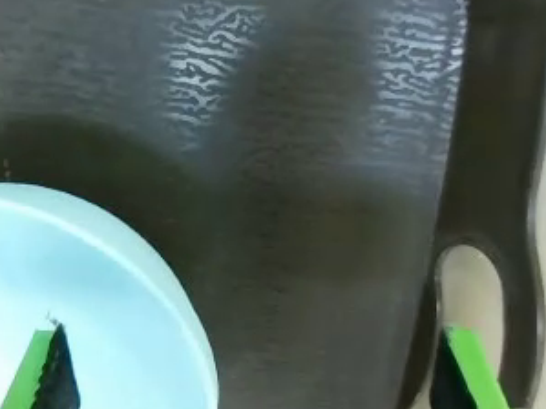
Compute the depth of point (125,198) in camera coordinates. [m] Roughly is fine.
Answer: about 0.20 meters
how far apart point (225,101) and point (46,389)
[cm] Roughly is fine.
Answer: about 10 centimeters
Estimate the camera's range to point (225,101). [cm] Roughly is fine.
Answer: about 18 centimeters
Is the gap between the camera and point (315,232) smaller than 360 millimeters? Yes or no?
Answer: yes
